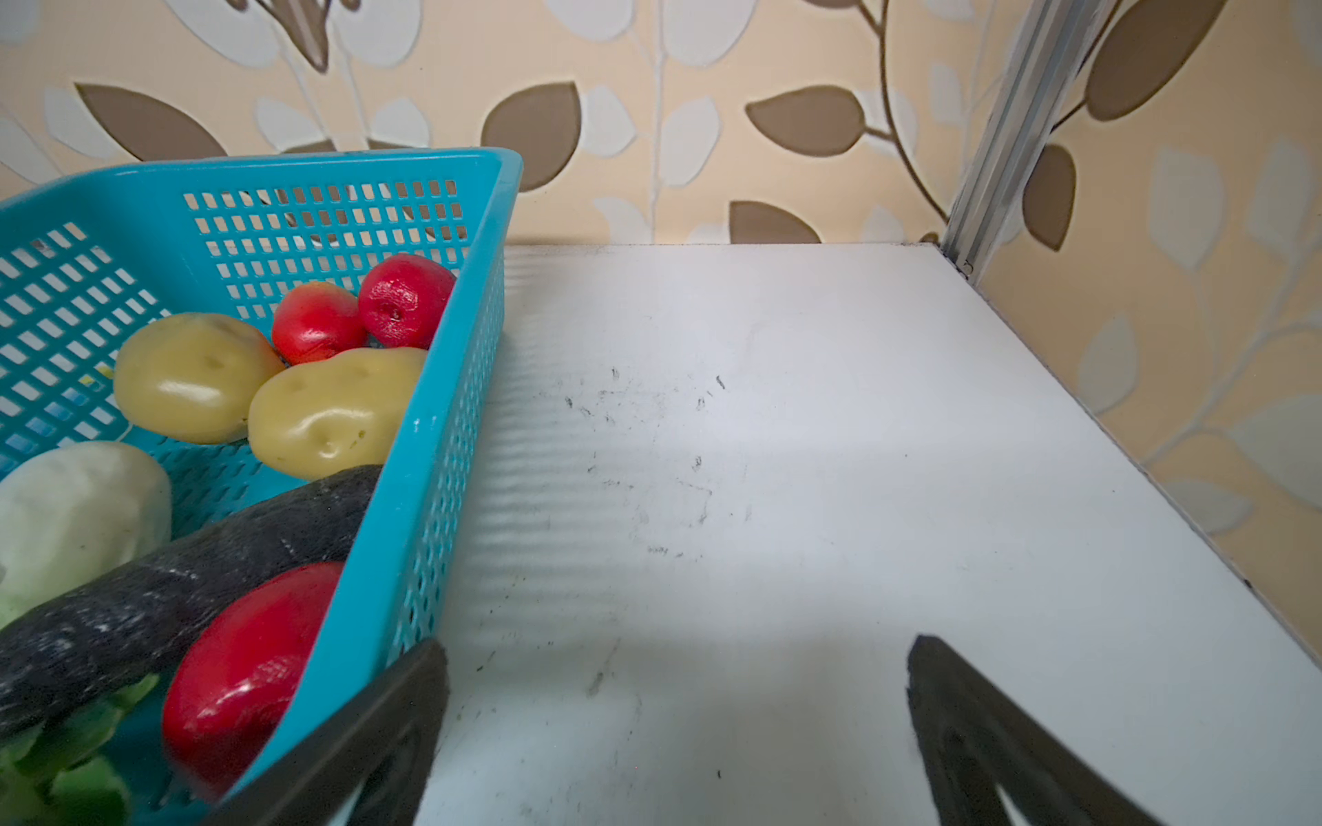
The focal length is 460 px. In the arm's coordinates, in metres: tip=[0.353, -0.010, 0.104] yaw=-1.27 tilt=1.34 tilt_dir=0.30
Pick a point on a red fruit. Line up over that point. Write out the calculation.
Red fruit: at (241, 672)
Where the gripper would land: (667, 793)
Error right in the picture ≈ -0.114 m
Error up in the picture ≈ 0.012 m
Picture right, in the arm's axes = (cos(yaw), sin(yaw)) = (cos(-1.27), sin(-1.27)) = (0.296, -0.955)
Picture up, in the arm's axes = (-sin(yaw), cos(yaw)) = (0.955, 0.296)
Move = error right × picture right + error up × picture up = -0.114 × (0.296, -0.955) + 0.012 × (0.955, 0.296) = (-0.022, 0.112) m
Target = tip + move = (0.353, -0.010) + (-0.022, 0.112) = (0.331, 0.102) m
Length of the move = √((-0.022)² + 0.112²) = 0.114 m
Lined up already (within 0.02 m)? 0.114 ≥ 0.02, so no
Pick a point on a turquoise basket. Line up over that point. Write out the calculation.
Turquoise basket: at (131, 245)
Where the gripper would land: (667, 793)
Error right in the picture ≈ -0.329 m
Error up in the picture ≈ 0.235 m
Picture right, in the arm's axes = (cos(yaw), sin(yaw)) = (cos(-1.27), sin(-1.27)) = (0.296, -0.955)
Picture up, in the arm's axes = (-sin(yaw), cos(yaw)) = (0.955, 0.296)
Move = error right × picture right + error up × picture up = -0.329 × (0.296, -0.955) + 0.235 × (0.955, 0.296) = (0.127, 0.384) m
Target = tip + move = (0.353, -0.010) + (0.127, 0.384) = (0.480, 0.374) m
Length of the move = √(0.127² + 0.384²) = 0.404 m
Lined up already (within 0.02 m)? 0.404 ≥ 0.02, so no
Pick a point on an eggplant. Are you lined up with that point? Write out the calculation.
Eggplant: at (158, 604)
Where the gripper would land: (667, 793)
Error right in the picture ≈ -0.155 m
Error up in the picture ≈ 0.032 m
Picture right, in the arm's axes = (cos(yaw), sin(yaw)) = (cos(-1.27), sin(-1.27)) = (0.296, -0.955)
Picture up, in the arm's axes = (-sin(yaw), cos(yaw)) = (0.955, 0.296)
Move = error right × picture right + error up × picture up = -0.155 × (0.296, -0.955) + 0.032 × (0.955, 0.296) = (-0.015, 0.157) m
Target = tip + move = (0.353, -0.010) + (-0.015, 0.157) = (0.338, 0.147) m
Length of the move = √((-0.015)² + 0.157²) = 0.158 m
Lined up (within 0.02 m)? 0.158 ≥ 0.02, so no
